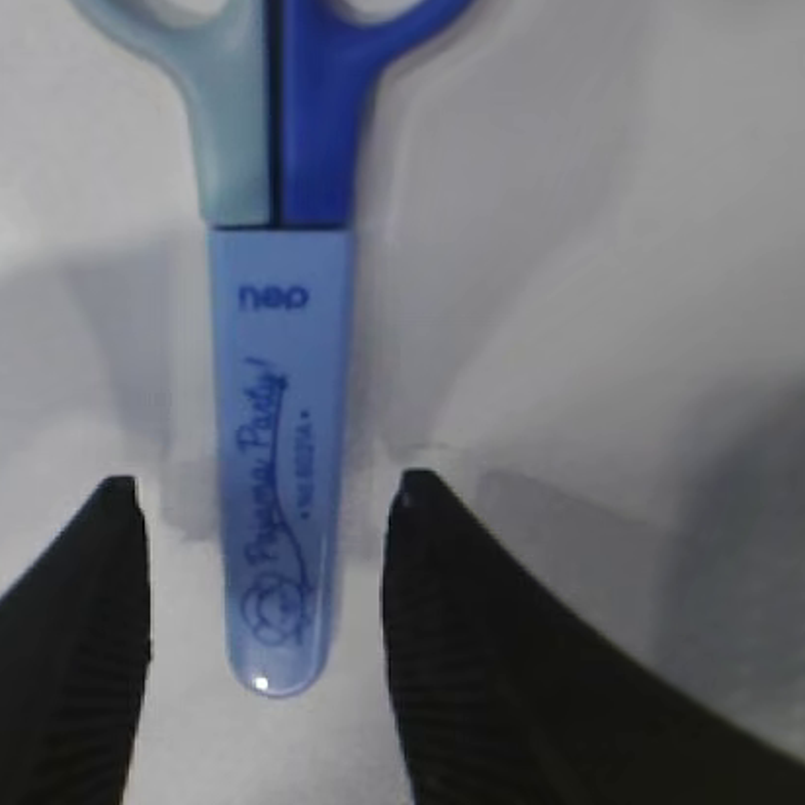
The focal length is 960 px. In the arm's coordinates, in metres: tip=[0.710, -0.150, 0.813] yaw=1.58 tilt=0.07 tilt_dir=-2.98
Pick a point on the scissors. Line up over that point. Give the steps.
Scissors: pixel (278, 258)
Where the gripper would land: (262, 477)
Error right in the picture ≈ 0.002 m
Error up in the picture ≈ 0.029 m
Picture right, in the arm's axes = (cos(yaw), sin(yaw)) = (cos(1.58), sin(1.58)) = (-0.009, 1.000)
Picture up, in the arm's axes = (-sin(yaw), cos(yaw)) = (-1.000, -0.009)
Move = error right * picture right + error up * picture up = 0.002 * (-0.009, 1.000) + 0.029 * (-1.000, -0.009) = (-0.029, 0.002) m
Target = tip + move = (0.710, -0.150) + (-0.029, 0.002) = (0.681, -0.148) m
Length of the move = sqrt((-0.029)^2 + 0.002^2) = 0.029 m
Lined up before the move (within 0.02 m)? 0.029 >= 0.02, so no
